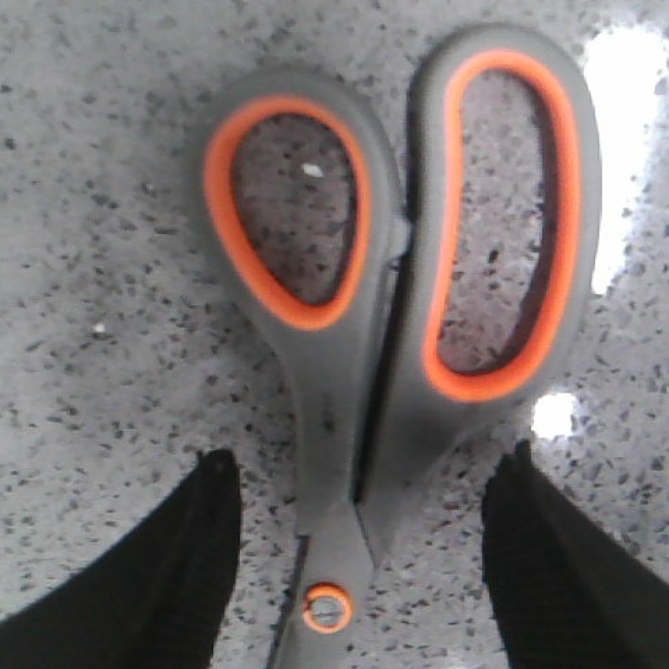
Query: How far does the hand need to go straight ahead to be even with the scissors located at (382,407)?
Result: 2.3 centimeters ahead.
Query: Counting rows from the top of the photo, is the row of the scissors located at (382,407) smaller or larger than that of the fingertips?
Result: The row number is smaller for the scissors located at (382,407).
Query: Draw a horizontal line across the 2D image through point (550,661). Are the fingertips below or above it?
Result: The fingertips appear above point (550,661) in the 2D image.
